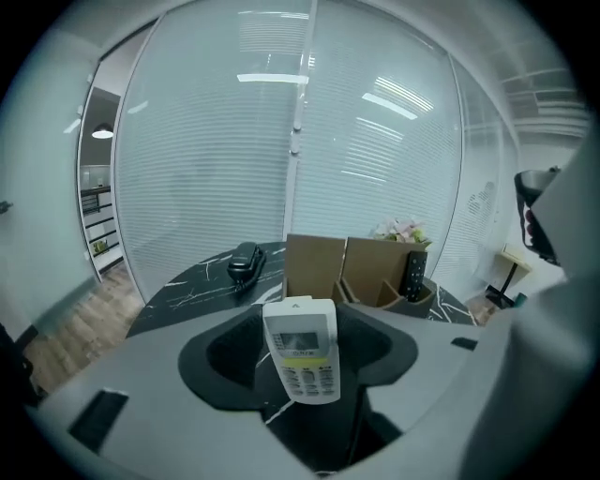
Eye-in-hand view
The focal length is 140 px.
Compare the depth of the remote at 302,349 and the spot at pixel 183,224; which is closer to the camera? The remote at 302,349.
Looking at this photo, what's the depth of the spot at pixel 308,330? 7.0 centimetres.
How much distance separates the camera from the spot at pixel 409,132? 51.3 centimetres.
Give me the direct distance from the spot at pixel 259,144 to the container at 318,267. 56.5 centimetres.
